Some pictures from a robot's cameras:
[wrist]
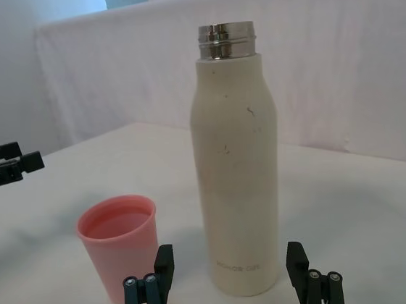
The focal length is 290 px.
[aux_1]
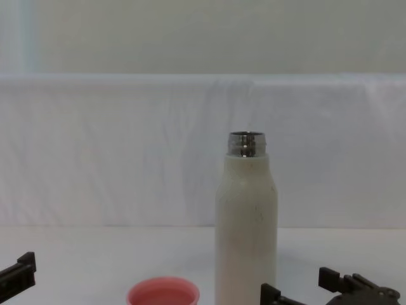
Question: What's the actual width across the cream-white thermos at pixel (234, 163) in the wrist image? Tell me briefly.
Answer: I'd put it at 2.4 inches.

